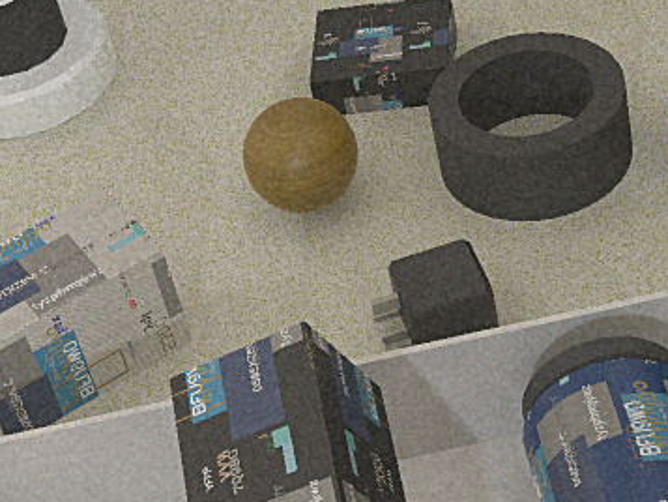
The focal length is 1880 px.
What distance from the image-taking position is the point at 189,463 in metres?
0.789

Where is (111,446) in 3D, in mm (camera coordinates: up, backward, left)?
(-95, -910, 108)

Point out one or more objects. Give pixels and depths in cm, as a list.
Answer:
- charger (436, 296): 97.1 cm
- box (382, 53): 114.4 cm

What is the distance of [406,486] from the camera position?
92.9 cm

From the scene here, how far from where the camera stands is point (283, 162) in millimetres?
1049

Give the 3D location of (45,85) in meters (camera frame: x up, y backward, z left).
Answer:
(0.105, -1.179, 0.183)

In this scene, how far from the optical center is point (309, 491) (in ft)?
2.479

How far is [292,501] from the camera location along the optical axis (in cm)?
75.7

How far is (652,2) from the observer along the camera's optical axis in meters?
1.178

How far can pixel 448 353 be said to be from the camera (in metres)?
0.896

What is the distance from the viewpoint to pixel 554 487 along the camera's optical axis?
829mm
